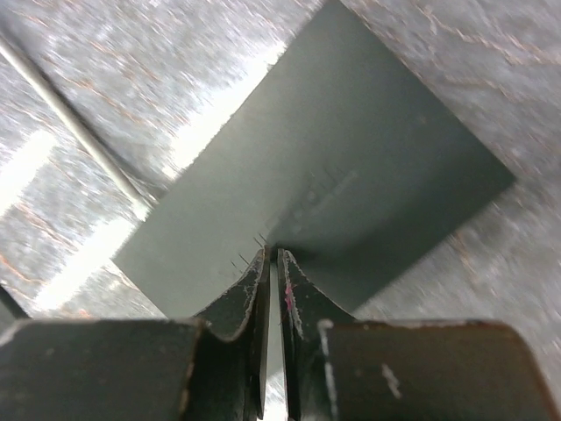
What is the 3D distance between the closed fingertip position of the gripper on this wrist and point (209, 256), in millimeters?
32

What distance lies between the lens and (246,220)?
152mm

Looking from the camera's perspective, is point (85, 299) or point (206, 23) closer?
point (206, 23)

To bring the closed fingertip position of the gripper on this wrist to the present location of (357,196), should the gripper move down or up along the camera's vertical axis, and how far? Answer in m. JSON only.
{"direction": "up", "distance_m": 0.026}

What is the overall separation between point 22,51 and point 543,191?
0.274 m

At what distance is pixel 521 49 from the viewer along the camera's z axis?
0.137 metres

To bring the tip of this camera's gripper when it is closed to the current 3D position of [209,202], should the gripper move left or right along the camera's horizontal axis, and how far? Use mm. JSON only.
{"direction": "left", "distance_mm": 29}

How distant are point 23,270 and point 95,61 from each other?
5.77 inches

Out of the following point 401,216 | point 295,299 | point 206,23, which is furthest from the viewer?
point 206,23

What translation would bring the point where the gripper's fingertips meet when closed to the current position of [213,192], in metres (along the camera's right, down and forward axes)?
(-0.027, -0.029, 0.004)

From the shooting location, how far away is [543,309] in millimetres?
157

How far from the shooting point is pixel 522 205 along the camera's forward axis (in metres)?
0.149

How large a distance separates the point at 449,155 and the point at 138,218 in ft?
0.529

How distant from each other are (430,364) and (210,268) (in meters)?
0.139

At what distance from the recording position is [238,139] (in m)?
0.145

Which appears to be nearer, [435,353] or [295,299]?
[435,353]

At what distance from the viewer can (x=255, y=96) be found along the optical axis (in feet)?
0.457

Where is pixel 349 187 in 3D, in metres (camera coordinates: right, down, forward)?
(0.028, -0.010, 0.138)

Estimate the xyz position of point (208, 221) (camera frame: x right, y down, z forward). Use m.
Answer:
(-0.032, 0.005, 0.157)

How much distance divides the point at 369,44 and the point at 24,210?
8.74 inches

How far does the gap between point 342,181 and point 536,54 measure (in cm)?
9.3

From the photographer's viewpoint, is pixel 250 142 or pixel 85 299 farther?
pixel 85 299

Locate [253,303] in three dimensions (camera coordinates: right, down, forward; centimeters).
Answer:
(-0.7, 2.4, 9.0)

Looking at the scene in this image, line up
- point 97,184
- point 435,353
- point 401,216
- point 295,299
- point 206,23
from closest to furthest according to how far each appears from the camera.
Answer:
1. point 435,353
2. point 295,299
3. point 401,216
4. point 206,23
5. point 97,184

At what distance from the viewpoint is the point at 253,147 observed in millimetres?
144

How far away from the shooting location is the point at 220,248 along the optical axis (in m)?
0.158

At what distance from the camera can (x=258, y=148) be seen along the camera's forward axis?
0.144 meters
